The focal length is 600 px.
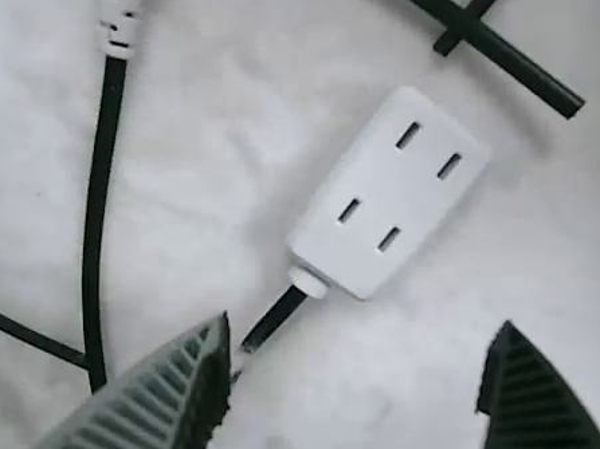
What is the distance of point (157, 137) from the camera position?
161 millimetres

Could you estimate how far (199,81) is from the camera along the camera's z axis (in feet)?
0.509

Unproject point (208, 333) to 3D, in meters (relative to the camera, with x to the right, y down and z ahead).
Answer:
(-0.017, 0.021, 0.114)

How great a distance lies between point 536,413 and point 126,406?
0.064 metres

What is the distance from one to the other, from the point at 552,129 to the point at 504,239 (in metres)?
0.031

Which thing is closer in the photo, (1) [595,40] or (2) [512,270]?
(1) [595,40]

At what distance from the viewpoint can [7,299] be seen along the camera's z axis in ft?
0.586

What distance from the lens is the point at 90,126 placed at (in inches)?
6.29

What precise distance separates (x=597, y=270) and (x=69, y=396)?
16.1cm

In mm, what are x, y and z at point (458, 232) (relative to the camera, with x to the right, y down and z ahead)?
(43, 2, 167)

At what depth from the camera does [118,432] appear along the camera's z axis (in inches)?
3.56

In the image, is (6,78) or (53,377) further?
(53,377)

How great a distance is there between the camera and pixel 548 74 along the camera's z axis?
139 millimetres

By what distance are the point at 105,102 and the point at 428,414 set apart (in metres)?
0.130

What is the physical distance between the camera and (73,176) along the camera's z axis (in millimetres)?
165

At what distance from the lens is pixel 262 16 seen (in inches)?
5.87

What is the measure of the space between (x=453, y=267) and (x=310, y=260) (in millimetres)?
41

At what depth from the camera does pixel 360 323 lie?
7.00 inches

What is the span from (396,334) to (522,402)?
0.079 m

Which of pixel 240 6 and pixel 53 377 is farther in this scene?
pixel 53 377

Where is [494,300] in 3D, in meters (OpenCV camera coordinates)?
(0.054, 0.021, 0.174)
